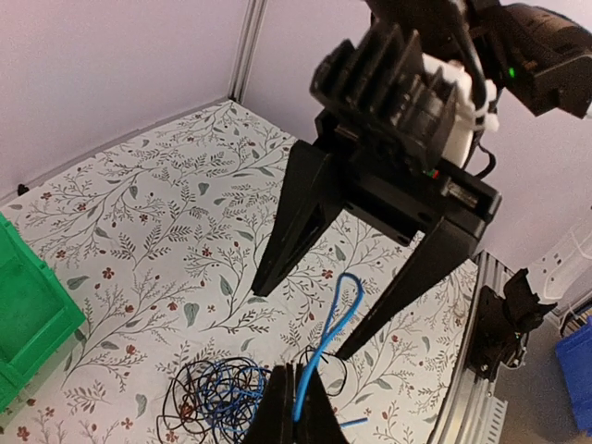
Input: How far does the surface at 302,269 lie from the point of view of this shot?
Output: 46.4 centimetres
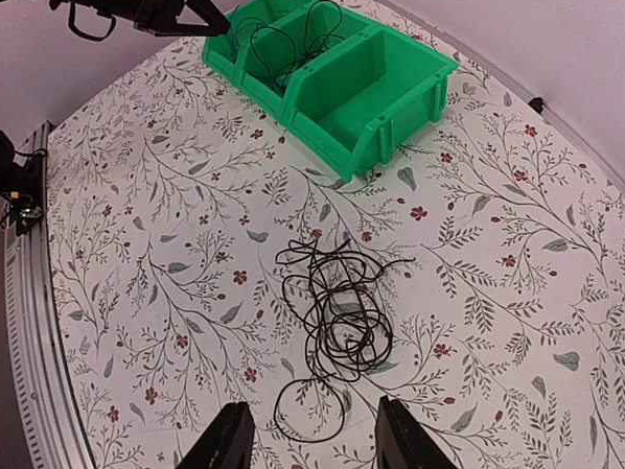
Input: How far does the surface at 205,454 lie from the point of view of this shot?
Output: 6.5 centimetres
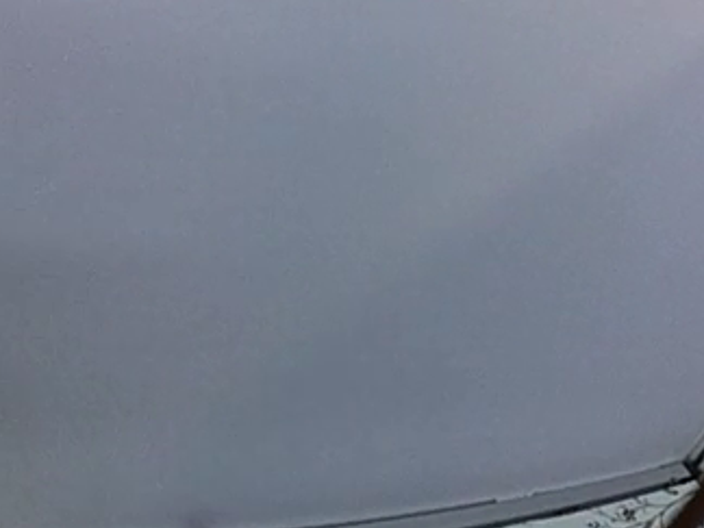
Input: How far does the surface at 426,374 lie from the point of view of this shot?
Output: 49.9 centimetres
